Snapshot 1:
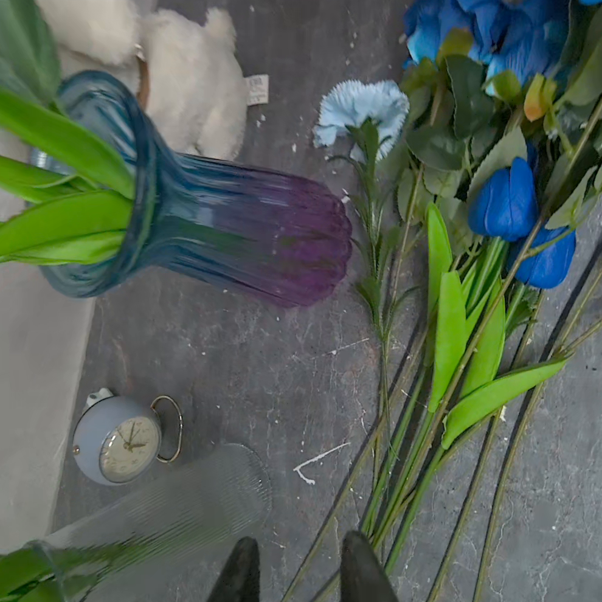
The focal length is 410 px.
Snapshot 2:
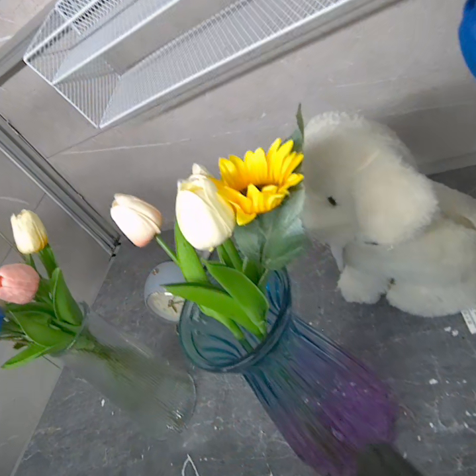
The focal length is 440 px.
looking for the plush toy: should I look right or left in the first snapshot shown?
left
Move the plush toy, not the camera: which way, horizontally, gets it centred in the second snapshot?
left
